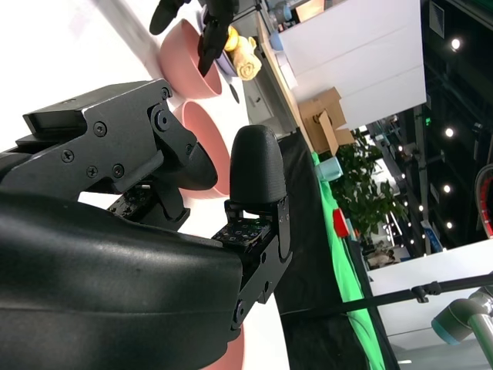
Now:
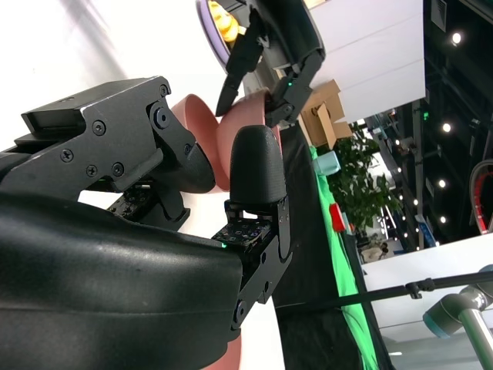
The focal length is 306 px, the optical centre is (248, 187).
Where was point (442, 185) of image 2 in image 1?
[447, 190]
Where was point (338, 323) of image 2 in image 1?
[344, 329]
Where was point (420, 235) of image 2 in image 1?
[426, 241]
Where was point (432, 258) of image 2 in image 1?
[439, 263]
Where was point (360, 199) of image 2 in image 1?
[364, 206]
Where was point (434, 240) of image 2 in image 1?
[441, 246]
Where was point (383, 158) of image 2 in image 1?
[386, 164]
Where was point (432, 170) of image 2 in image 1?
[436, 176]
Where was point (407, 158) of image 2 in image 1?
[411, 164]
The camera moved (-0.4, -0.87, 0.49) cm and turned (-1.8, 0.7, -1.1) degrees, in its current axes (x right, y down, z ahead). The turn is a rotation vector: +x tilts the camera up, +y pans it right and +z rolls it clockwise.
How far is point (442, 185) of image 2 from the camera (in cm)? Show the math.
Match in image 1: (447, 190)
Lens distortion: small
Corrected for the turn = (447, 190) rotated by (1.8, -0.7, 1.1) degrees = (442, 184)
Parallax in y = 184 − 185 = -1 px, too small to triangulate
Estimated depth ≈ 422.1 cm
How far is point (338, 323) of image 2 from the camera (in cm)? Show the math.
Match in image 1: (344, 329)
Lens distortion: small
Corrected for the turn = (344, 329) rotated by (1.8, -0.7, 1.1) degrees = (336, 319)
Parallax in y = 319 − 323 = -4 px, too small to triangulate
Estimated depth ≈ 81.7 cm
